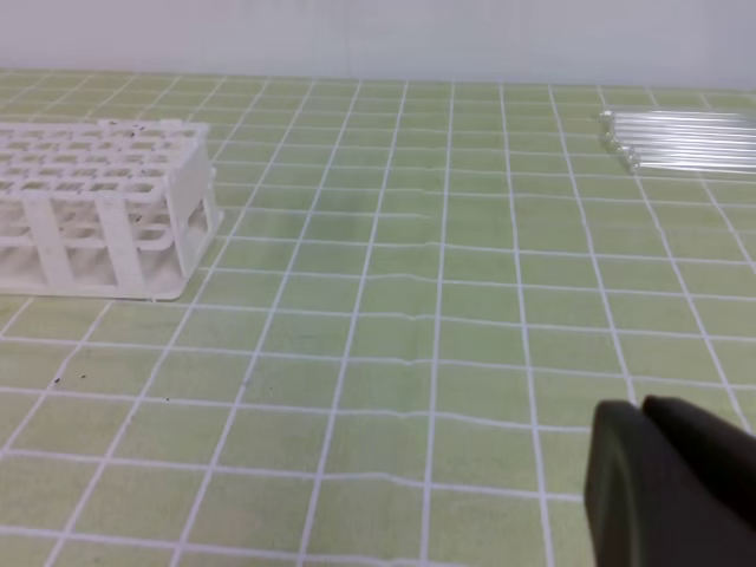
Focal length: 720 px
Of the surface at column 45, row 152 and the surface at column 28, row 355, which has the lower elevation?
The surface at column 28, row 355 is lower.
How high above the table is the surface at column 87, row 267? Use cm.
It's 2.1 cm up.
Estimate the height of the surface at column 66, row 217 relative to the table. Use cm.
It's 5.5 cm up.
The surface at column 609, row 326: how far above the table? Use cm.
It's 0.0 cm up.
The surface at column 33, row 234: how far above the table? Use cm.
Its height is 4.4 cm.
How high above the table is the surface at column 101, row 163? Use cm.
It's 6.5 cm up.
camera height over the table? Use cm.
It's 23.9 cm up.
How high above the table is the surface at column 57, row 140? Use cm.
It's 6.5 cm up.
